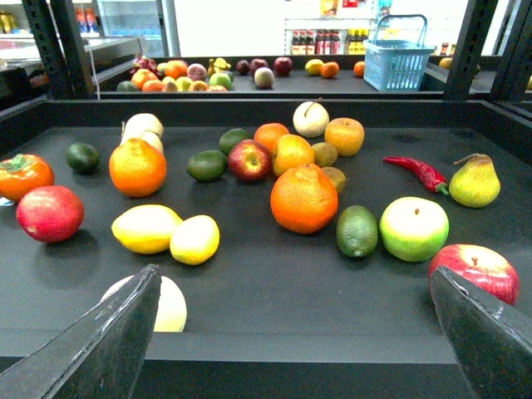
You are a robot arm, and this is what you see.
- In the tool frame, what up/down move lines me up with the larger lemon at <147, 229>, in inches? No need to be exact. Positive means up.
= -7
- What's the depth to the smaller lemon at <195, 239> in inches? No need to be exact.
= 17
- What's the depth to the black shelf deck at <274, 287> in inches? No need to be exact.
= 16
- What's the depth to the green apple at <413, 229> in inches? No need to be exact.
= 17
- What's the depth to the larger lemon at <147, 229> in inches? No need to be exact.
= 17
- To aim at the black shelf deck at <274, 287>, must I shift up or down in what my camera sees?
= down
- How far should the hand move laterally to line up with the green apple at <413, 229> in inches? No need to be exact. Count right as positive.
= 7
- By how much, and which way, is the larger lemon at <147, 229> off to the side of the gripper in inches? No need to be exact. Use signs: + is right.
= -7
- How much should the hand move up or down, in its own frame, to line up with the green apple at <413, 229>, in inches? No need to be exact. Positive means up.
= -7
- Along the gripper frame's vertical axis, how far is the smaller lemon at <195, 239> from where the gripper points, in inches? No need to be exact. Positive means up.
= -7
